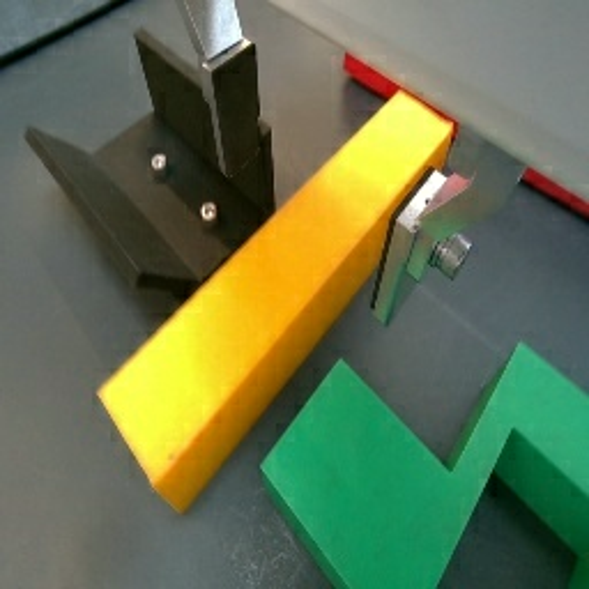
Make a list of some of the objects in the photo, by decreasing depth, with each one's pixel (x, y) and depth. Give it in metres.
1. red block: [376, 81], 0.265 m
2. black plastic holder: [157, 199], 0.221 m
3. green zigzag block: [369, 500], 0.122 m

